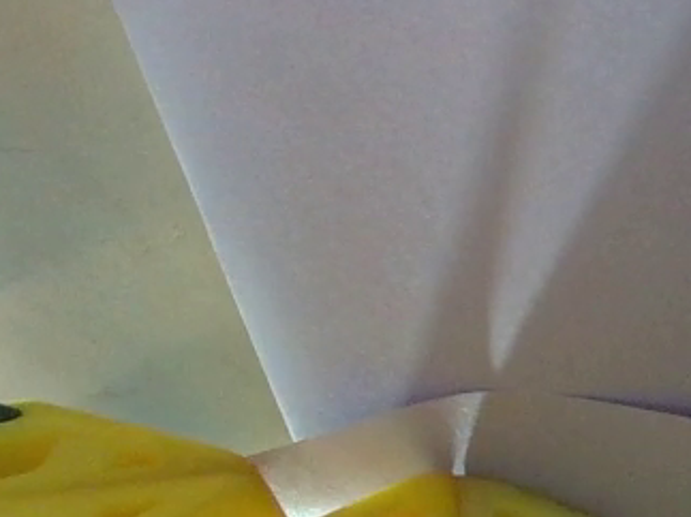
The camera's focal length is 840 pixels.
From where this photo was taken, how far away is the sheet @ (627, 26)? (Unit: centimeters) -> The sheet @ (627, 26) sits about 5.7 centimeters away.
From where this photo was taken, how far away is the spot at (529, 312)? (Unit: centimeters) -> The spot at (529, 312) sits about 7.5 centimeters away.
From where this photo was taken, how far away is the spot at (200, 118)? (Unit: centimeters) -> The spot at (200, 118) sits about 9.8 centimeters away.
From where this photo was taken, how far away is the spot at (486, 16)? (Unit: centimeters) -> The spot at (486, 16) sits about 6.5 centimeters away.
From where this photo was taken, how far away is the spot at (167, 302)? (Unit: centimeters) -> The spot at (167, 302) sits about 12.3 centimeters away.
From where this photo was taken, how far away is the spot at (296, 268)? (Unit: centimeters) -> The spot at (296, 268) sits about 9.7 centimeters away.
